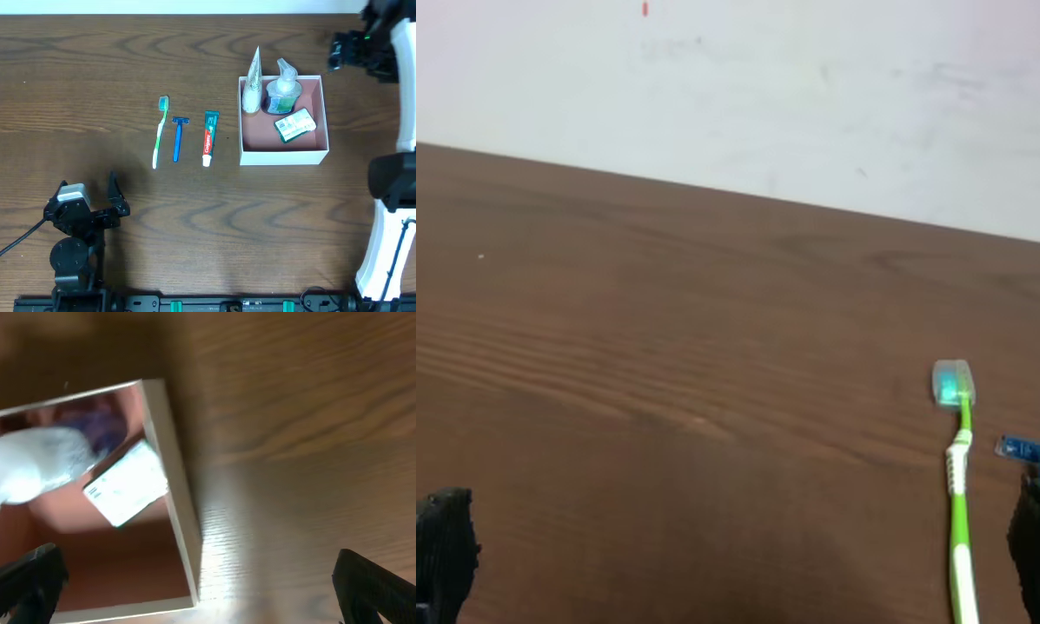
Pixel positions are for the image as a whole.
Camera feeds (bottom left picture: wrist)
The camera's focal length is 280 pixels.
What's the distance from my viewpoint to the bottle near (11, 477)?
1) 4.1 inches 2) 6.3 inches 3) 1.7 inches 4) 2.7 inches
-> 2
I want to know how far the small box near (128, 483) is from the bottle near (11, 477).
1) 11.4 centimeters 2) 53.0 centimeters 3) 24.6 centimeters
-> 1
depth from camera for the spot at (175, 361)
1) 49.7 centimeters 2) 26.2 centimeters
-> 2
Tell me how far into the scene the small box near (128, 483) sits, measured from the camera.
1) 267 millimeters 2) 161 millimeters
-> 1
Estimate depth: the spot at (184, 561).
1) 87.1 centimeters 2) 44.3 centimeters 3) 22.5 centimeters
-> 3
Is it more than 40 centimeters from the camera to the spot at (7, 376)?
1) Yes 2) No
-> 2
